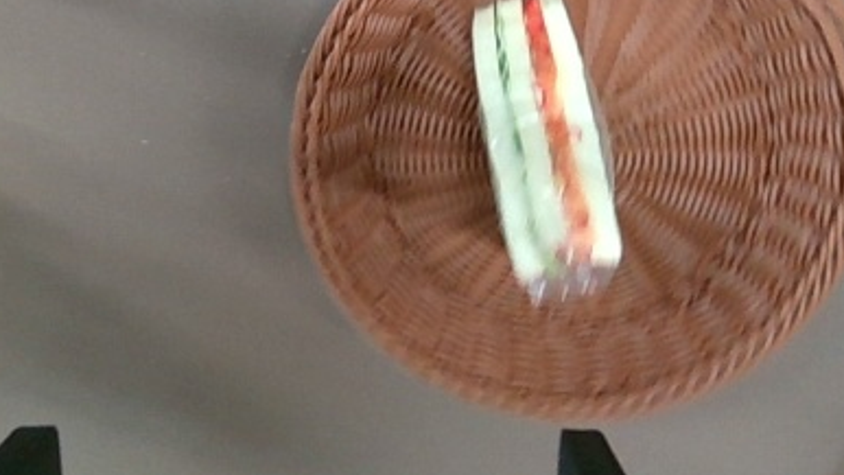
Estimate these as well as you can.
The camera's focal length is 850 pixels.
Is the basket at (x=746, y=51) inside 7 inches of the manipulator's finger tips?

no

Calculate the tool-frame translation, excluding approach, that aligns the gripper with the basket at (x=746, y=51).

8.1 inches right, then 2.6 inches up

